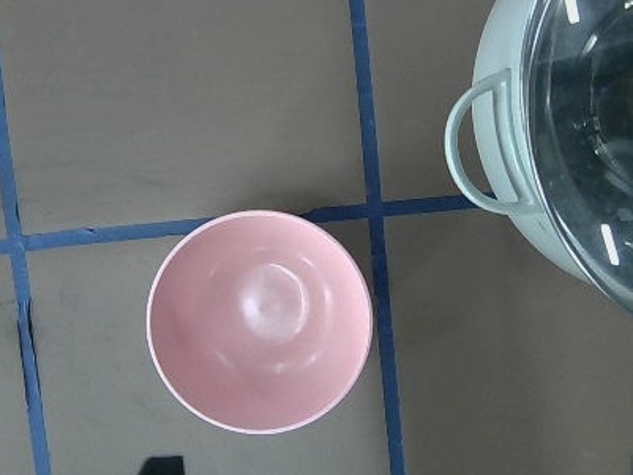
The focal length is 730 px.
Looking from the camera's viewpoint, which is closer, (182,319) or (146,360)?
(182,319)

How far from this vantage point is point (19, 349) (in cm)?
50.2

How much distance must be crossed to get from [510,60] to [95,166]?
278 mm

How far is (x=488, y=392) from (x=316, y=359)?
12.0cm

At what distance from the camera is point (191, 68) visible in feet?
1.559

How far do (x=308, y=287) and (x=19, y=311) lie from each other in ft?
0.638

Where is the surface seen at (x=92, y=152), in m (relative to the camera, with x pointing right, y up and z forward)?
(-0.147, 0.056, 0.484)

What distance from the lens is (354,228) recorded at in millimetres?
482

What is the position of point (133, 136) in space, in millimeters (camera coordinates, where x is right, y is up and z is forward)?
(-120, 66, 482)

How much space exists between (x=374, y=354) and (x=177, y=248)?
0.152 m

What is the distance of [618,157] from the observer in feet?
1.383

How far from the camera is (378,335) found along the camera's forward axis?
489 millimetres

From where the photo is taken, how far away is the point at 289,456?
501mm

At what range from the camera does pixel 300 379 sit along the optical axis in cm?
46.7

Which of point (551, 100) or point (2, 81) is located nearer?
point (551, 100)

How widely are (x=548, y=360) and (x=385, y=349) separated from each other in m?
0.109

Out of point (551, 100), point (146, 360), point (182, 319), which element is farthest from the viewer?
point (146, 360)

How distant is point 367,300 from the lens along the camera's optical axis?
42.9 centimetres

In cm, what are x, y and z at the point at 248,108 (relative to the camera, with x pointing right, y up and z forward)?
(-4.4, 8.5, 47.6)

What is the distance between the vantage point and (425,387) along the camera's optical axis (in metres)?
0.491

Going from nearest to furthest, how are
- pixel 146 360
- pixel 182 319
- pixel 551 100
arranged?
pixel 551 100 → pixel 182 319 → pixel 146 360

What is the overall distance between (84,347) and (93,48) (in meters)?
0.199

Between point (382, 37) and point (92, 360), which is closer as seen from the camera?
point (382, 37)
